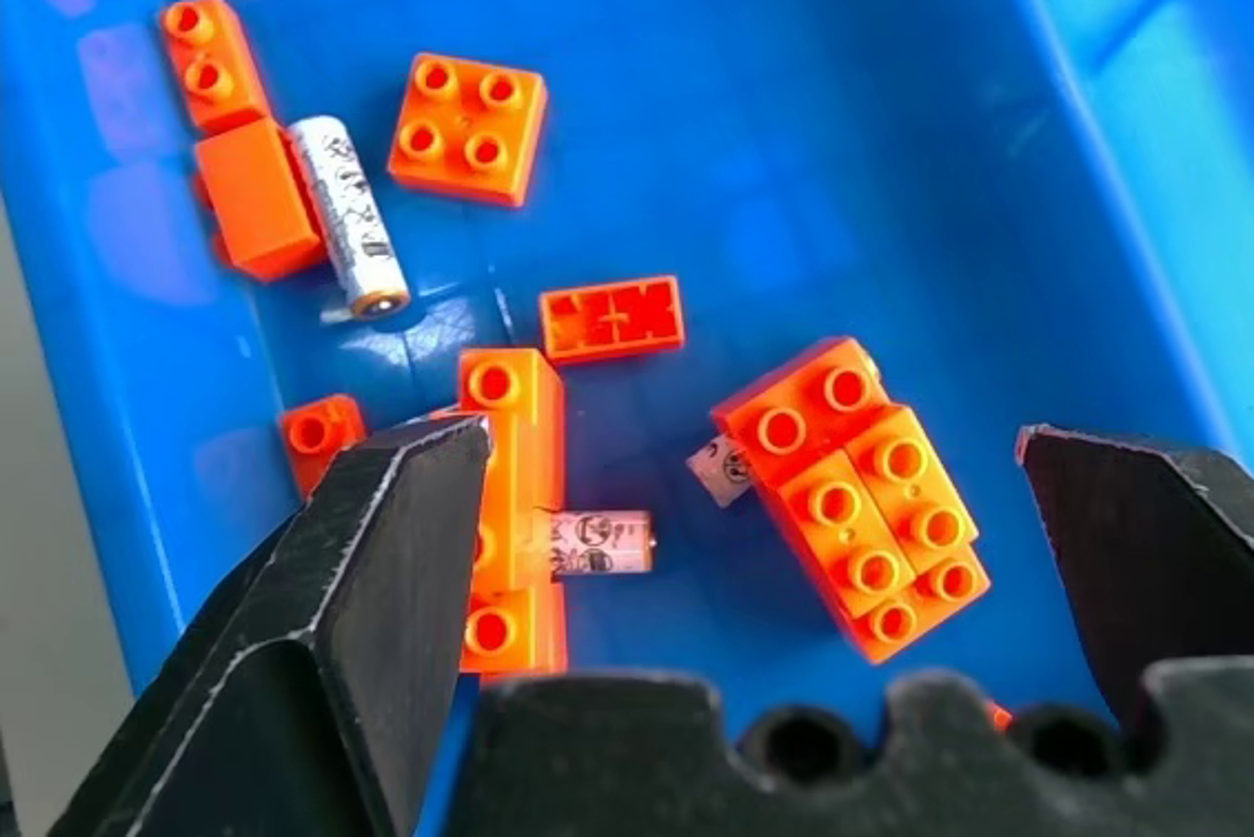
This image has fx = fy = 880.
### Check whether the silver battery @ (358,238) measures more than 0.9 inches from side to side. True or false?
false

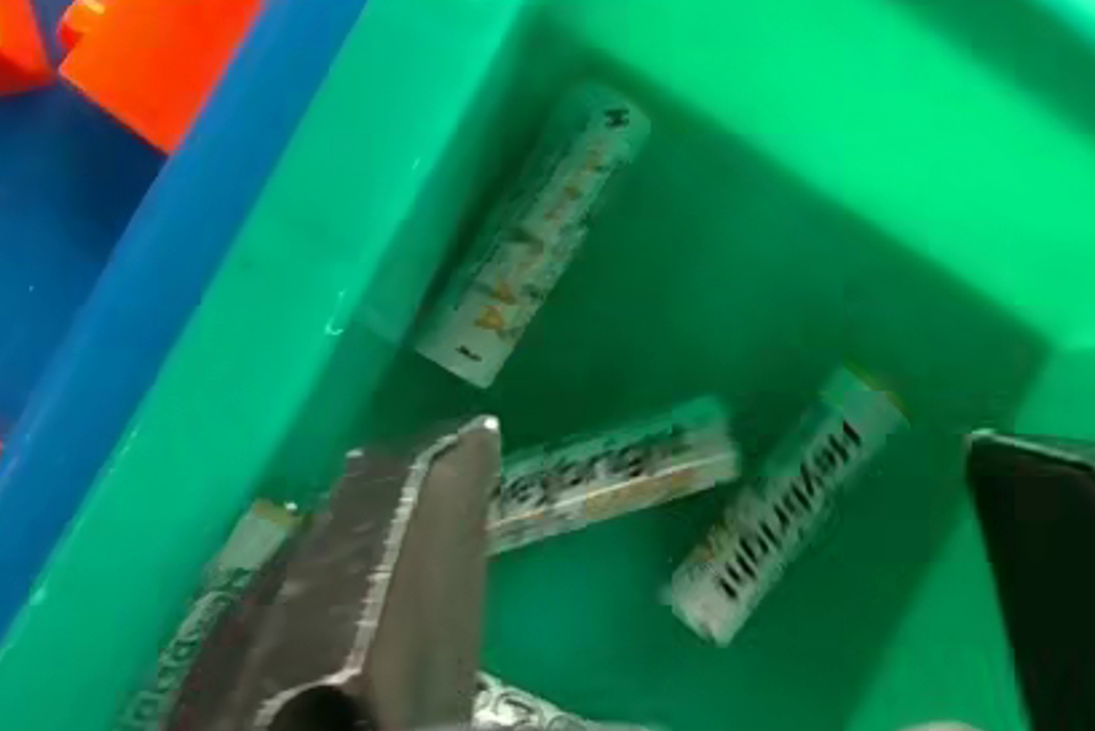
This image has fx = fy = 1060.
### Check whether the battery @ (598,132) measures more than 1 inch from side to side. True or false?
false

